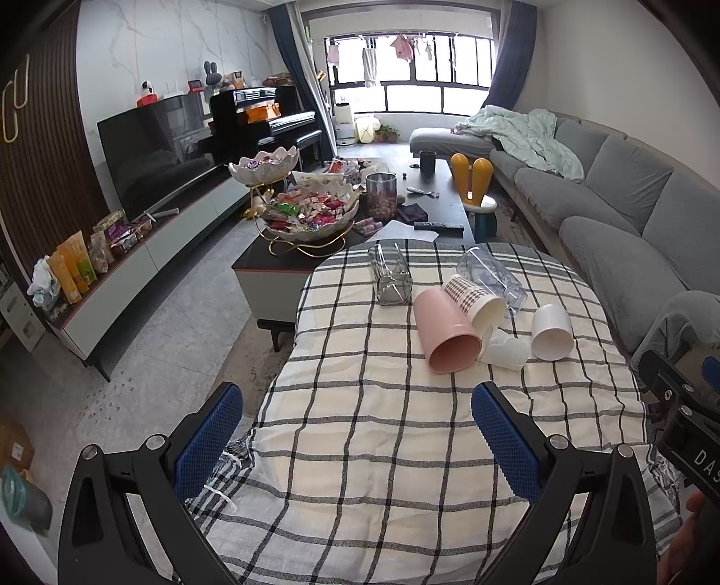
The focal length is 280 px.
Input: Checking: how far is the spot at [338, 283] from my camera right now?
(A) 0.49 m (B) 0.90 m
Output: A
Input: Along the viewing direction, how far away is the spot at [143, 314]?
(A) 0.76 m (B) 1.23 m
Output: B
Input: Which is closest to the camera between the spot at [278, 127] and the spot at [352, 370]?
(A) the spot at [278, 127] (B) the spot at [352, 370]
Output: B
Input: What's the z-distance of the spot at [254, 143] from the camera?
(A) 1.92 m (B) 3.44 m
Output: A
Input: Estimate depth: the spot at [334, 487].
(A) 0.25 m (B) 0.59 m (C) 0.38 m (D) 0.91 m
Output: A
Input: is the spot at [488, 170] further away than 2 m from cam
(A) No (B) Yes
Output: A
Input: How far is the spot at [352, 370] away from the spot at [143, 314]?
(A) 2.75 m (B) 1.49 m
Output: B
